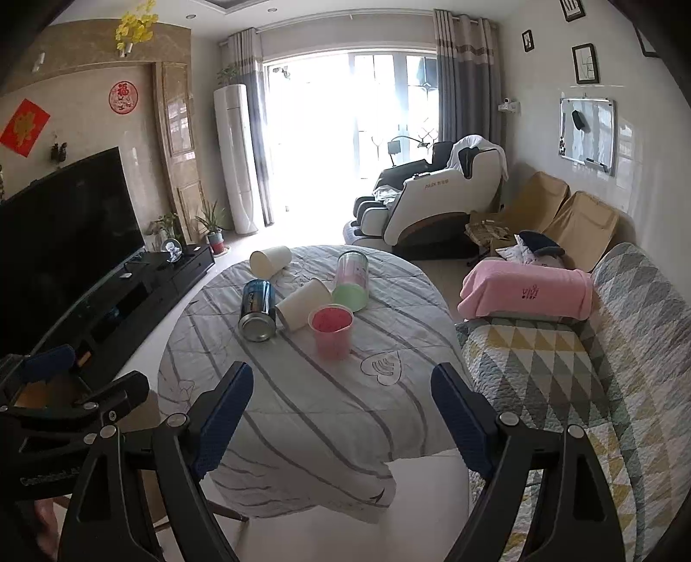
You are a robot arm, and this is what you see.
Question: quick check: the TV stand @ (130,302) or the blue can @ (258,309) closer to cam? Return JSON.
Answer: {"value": "blue can"}

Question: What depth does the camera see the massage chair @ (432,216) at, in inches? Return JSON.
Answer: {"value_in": 72.3}

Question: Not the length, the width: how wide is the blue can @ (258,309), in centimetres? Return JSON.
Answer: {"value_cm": 6.0}

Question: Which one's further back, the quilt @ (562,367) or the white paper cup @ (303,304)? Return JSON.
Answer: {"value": "quilt"}

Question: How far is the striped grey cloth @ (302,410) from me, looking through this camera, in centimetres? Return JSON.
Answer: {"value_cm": 32.5}

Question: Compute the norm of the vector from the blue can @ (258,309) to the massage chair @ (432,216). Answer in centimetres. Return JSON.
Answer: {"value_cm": 174.5}

